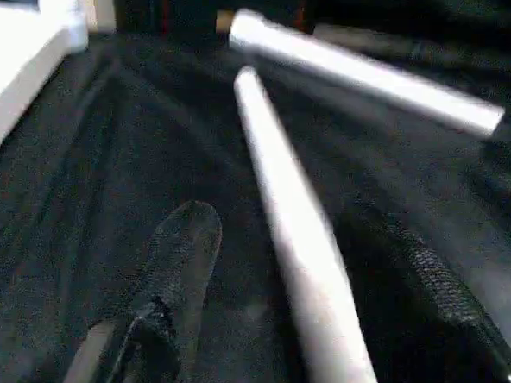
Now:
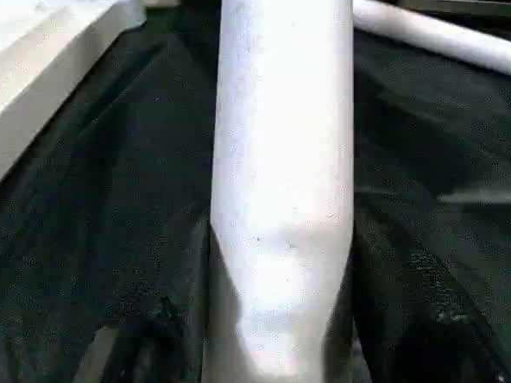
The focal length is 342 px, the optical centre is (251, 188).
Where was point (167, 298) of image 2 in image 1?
on the gripper
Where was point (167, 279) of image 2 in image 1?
on the gripper
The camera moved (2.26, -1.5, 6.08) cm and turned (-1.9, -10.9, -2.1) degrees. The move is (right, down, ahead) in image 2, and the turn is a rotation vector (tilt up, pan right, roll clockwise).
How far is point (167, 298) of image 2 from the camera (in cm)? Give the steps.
Same point in image 1: it moves with the camera, so can't triangulate
Depth ≈ 6.8 cm
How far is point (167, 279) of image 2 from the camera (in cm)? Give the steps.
Same point in image 1: it moves with the camera, so can't triangulate
Depth ≈ 7.2 cm
